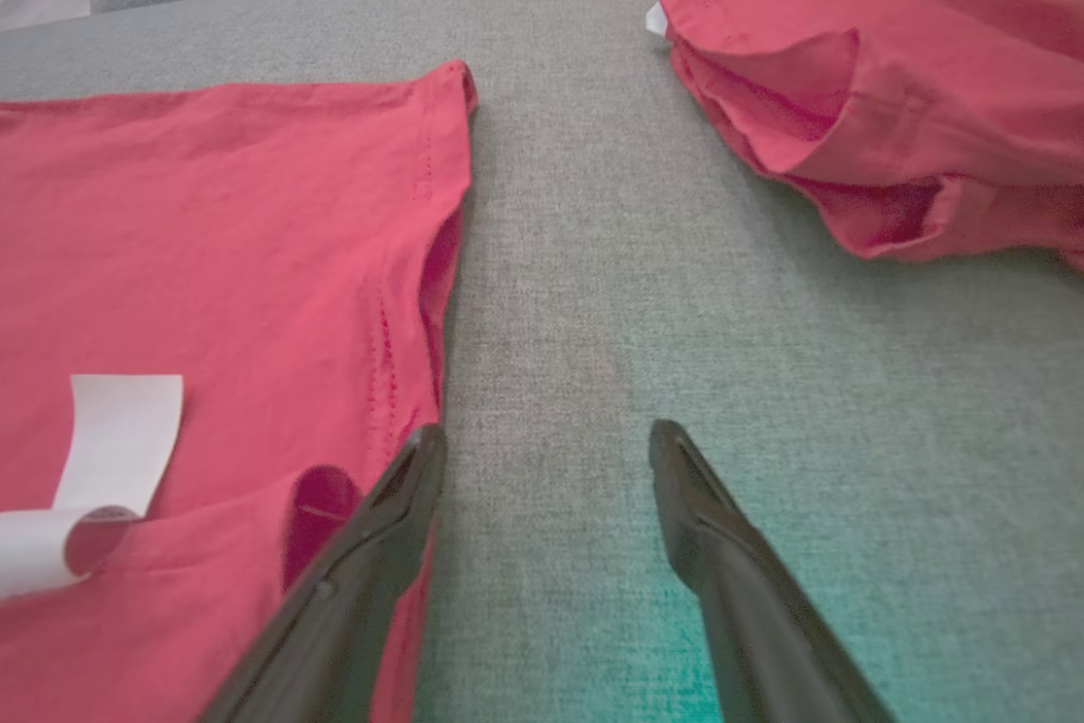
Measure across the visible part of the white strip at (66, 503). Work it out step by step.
Real size ≈ 5.2 cm
Endpoints: (0, 596), (158, 376)
Size in pixels = √((158 - 0)² + (596 - 376)²) = 271 px
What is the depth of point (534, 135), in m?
0.16
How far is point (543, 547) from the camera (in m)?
0.10
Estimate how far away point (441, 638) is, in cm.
9.6
